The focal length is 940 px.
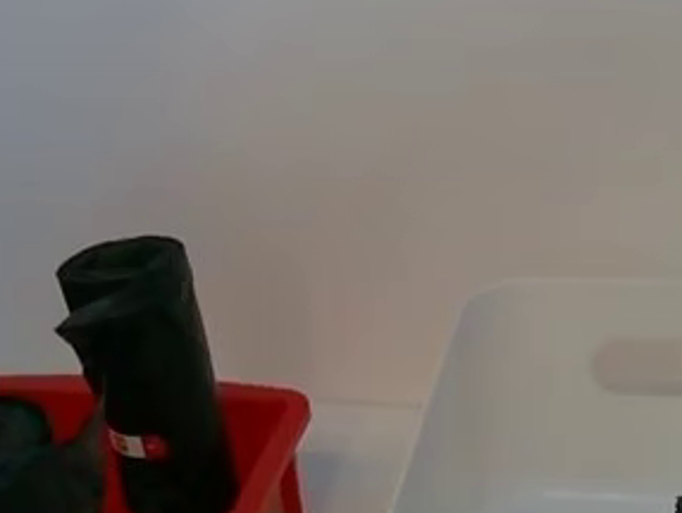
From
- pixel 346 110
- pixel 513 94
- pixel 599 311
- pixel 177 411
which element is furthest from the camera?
pixel 346 110

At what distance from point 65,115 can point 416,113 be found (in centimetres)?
19.4

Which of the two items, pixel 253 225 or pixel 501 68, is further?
pixel 253 225

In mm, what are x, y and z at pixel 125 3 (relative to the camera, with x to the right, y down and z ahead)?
(-106, -127, 484)

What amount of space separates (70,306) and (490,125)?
213 mm

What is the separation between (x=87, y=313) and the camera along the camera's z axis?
0.352m

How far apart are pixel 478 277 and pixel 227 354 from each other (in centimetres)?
16.6

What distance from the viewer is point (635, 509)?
43.6 centimetres

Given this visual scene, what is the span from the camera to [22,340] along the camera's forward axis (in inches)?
24.36

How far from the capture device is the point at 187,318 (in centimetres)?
36.9

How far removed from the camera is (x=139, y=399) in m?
0.370

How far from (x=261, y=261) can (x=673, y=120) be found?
9.36 inches

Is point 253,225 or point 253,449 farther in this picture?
point 253,225

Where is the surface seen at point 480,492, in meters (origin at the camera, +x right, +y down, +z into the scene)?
(0.066, 0.111, 0.438)

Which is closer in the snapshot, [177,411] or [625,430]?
[177,411]

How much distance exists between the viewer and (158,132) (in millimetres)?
515

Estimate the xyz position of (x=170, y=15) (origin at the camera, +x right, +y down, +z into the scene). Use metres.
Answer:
(-0.083, -0.120, 0.480)

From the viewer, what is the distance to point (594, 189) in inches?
18.00

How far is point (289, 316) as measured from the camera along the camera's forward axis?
1.803 ft

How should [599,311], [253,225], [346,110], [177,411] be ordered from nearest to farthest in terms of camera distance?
[177,411], [599,311], [346,110], [253,225]

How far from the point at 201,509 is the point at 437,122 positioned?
21.1cm

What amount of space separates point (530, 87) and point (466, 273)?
11.1 centimetres

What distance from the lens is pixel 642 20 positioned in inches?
16.17
